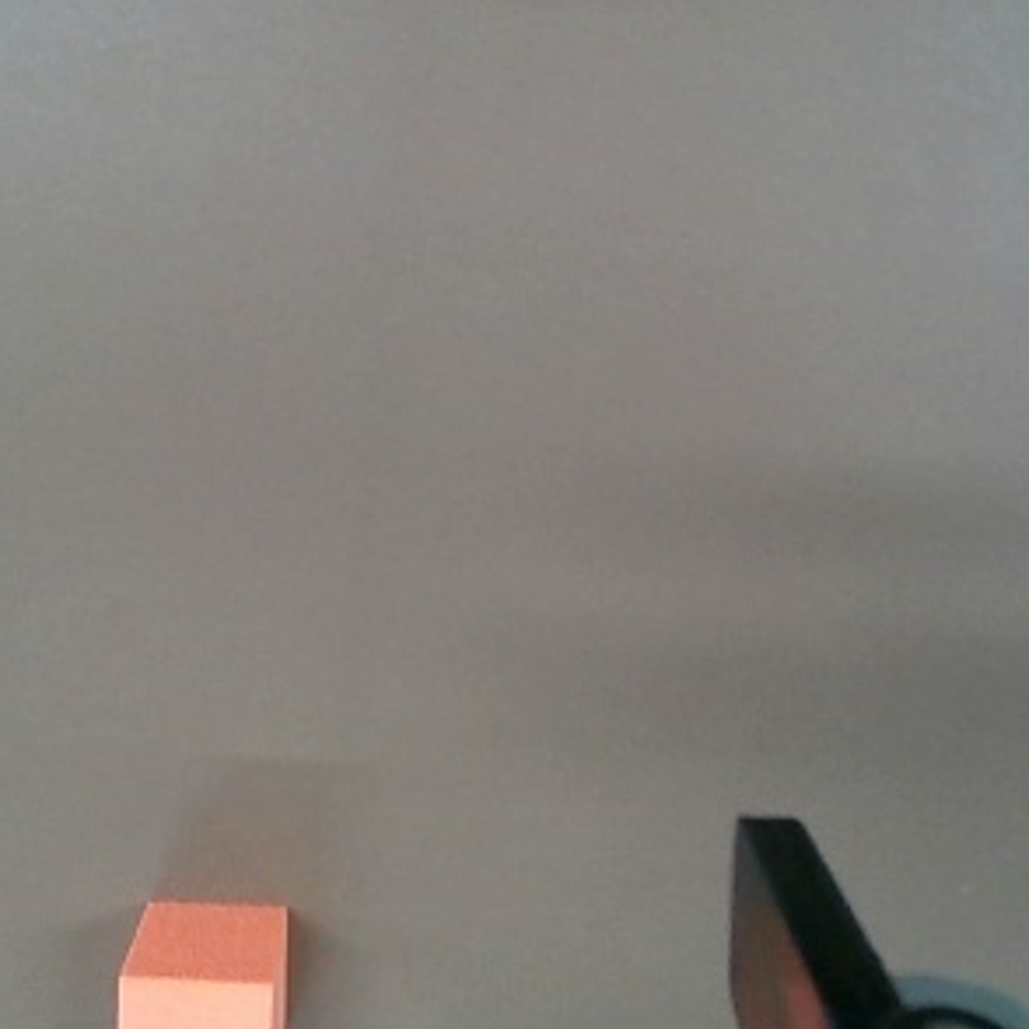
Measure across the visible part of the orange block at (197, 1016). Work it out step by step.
Actual size ≈ 6.4 cm
Opposite edges: (120, 1016), (285, 1016)
Apparent size = 285 − 120 = 165 px
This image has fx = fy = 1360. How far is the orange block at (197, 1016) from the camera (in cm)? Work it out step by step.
Distance = focal length × actual size / apparent size = 1360 × 6.4 / 165 = 52.8 cm
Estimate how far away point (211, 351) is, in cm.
54.7
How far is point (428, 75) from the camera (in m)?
0.535
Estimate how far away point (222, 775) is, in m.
0.572
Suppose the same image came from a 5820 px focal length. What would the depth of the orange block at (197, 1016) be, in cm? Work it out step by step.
Distance = focal length × actual size / apparent size = 5820 × 6.4 / 165 = 225.7 cm
